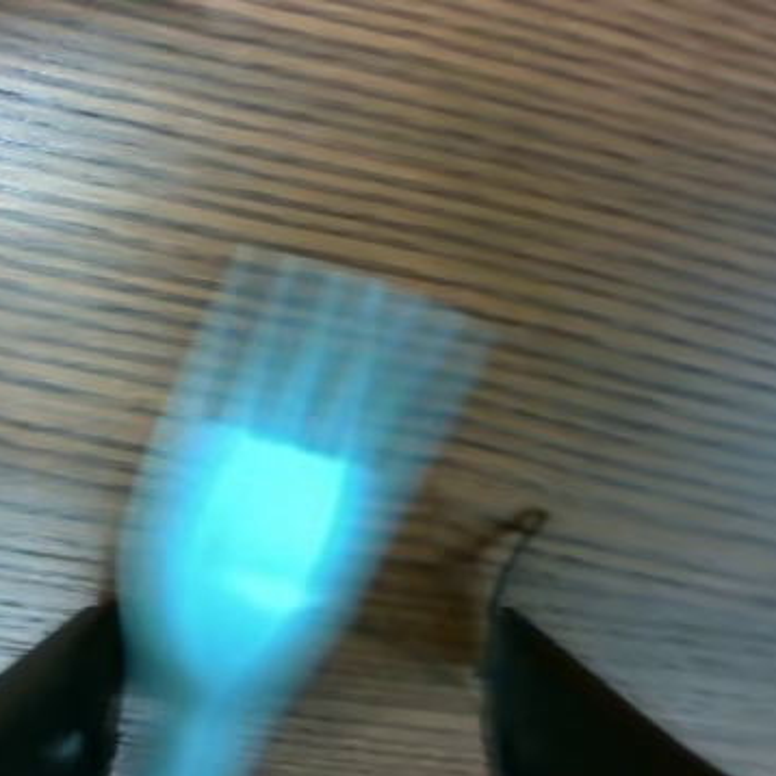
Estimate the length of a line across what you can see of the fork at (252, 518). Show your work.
Actual size ≈ 6.4 cm
Edge pixels: (163, 699), (373, 278)
Apparent size = √((373 - 163)² + (699 - 278)²) = 470 px
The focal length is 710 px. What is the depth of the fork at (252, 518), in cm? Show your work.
Distance from the camera = focal length · actual size / apparent size = 710 · 6.4 / 470 = 9.7 cm
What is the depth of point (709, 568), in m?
0.099
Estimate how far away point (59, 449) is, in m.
0.093
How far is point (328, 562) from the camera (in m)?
0.095
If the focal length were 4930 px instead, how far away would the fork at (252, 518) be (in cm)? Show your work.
Distance from the camera = focal length · actual size / apparent size = 4930 · 6.4 / 470 = 67.1 cm
